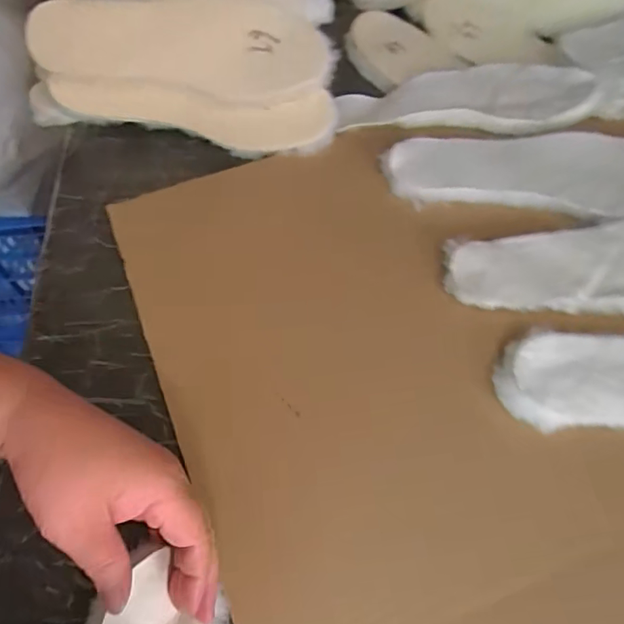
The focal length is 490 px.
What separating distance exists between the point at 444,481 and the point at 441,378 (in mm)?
75

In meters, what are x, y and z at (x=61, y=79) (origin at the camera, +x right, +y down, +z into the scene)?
(-0.242, -0.225, 0.478)

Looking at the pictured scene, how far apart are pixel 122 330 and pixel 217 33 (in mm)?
306

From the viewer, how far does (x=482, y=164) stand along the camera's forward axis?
0.457 meters

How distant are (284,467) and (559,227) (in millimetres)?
306

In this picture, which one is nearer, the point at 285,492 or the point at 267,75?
the point at 285,492

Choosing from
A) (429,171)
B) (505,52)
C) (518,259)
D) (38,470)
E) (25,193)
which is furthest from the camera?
(25,193)

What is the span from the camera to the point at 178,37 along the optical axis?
48.3cm

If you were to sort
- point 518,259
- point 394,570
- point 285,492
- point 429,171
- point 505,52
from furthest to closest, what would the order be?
point 505,52
point 429,171
point 518,259
point 285,492
point 394,570

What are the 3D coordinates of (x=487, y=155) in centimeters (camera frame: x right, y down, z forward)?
(16.3, -14.6, 46.1)

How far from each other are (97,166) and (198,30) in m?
0.168

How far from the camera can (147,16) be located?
1.581 ft

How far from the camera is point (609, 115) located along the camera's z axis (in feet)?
1.629

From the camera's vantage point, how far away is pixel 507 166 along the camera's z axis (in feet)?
1.488

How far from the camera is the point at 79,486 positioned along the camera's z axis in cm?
25.4

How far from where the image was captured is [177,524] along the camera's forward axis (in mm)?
264

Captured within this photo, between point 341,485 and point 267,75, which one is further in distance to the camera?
point 267,75

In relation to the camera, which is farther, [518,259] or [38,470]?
[518,259]

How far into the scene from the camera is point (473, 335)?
39.4cm

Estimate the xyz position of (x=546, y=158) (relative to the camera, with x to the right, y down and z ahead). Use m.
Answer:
(0.215, -0.141, 0.454)

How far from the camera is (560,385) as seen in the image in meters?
0.347

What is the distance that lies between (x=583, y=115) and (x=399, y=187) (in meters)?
0.208

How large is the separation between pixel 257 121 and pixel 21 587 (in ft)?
1.446
